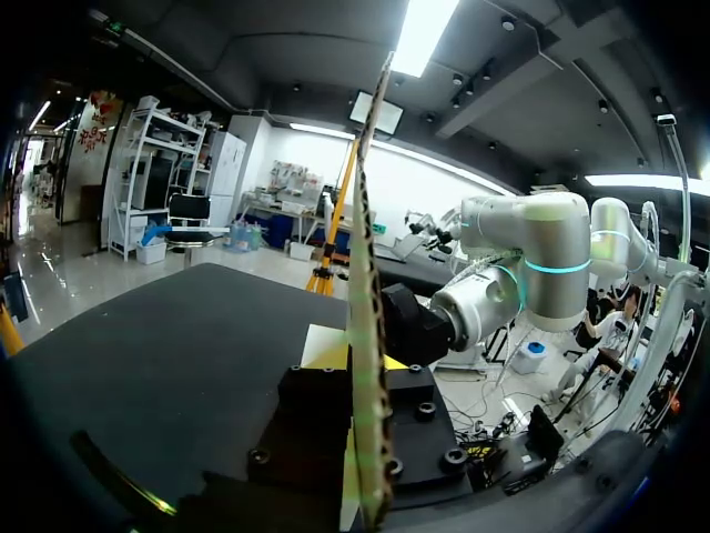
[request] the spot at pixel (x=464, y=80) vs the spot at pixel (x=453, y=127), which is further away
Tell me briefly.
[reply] The spot at pixel (x=453, y=127) is the more distant one.
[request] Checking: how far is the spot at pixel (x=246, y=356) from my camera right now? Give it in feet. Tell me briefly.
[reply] Close to 1.1 feet.
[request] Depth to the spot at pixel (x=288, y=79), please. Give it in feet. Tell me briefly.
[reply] 11.4 feet.
